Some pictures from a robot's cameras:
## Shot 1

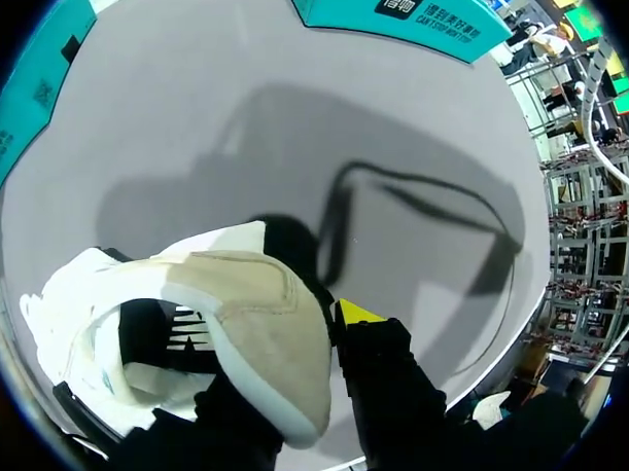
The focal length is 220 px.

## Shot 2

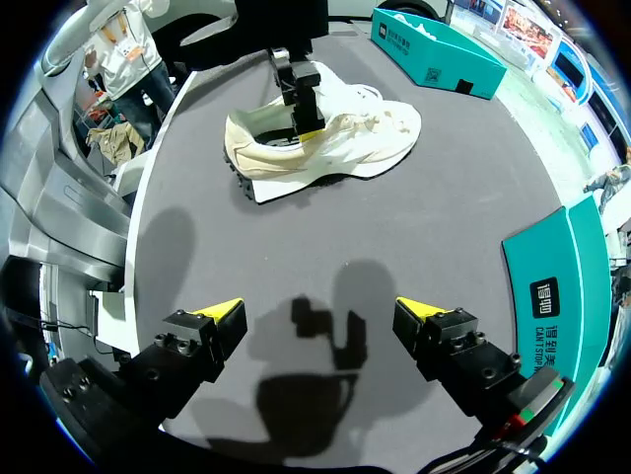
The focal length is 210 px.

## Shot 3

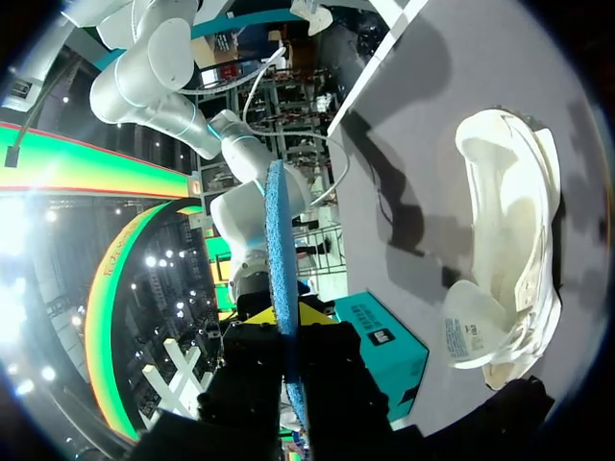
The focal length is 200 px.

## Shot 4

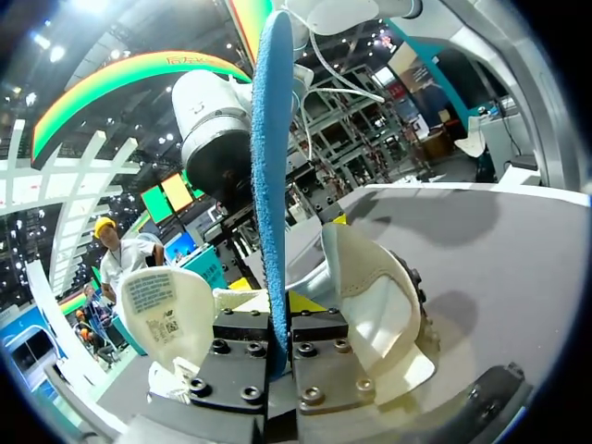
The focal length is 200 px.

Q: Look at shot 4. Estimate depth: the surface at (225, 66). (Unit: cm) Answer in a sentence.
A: Looking through the camera, the surface at (225, 66) is about 355.2 cm away.
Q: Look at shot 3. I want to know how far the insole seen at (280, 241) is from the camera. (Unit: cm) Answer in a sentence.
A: The insole seen at (280, 241) sits 7.8 cm from the camera.
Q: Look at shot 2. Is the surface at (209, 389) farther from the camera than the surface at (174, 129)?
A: no
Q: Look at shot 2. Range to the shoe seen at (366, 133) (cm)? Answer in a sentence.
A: Looking through the camera, the shoe seen at (366, 133) is about 23.2 cm away.
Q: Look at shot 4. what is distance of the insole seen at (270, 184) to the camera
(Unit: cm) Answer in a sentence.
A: The insole seen at (270, 184) lies at roughly 6.7 cm from the camera.
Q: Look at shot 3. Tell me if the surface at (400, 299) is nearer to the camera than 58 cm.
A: yes
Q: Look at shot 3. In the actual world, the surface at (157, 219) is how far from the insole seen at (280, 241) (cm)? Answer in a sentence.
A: The real-world distance between the surface at (157, 219) and the insole seen at (280, 241) is approximately 555.0 cm.
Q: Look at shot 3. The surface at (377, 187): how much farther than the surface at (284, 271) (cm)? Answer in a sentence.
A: Taking the surface at (284, 271) as the reference, the surface at (377, 187) is farther away by 41.0 cm.
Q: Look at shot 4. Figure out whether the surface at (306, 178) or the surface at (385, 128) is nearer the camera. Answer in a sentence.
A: Of the surface at (306, 178) and the surface at (385, 128), the one nearer the lens is the surface at (306, 178).
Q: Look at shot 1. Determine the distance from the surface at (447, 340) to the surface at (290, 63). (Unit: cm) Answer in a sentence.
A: Measured in 3D, the distance from the surface at (447, 340) to the surface at (290, 63) is 37.8 cm.
